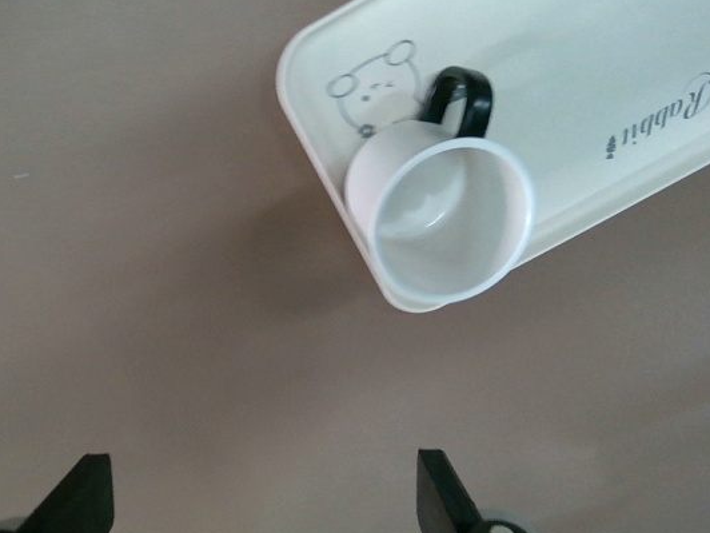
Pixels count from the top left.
which way to nudge the arm for the cup, left or right right
How far in front of the end effector tip, along its axis, is the handle (millimeters)? Leave out the unit. 154
How much reach is still needed along the approach axis to get level with the cup (millimeters)? Leave out the unit. 212
Sideways and up-down adjustment to point the claw at the handle (millimeters)? Leave out the unit. Positive means right and down. [99, -161]
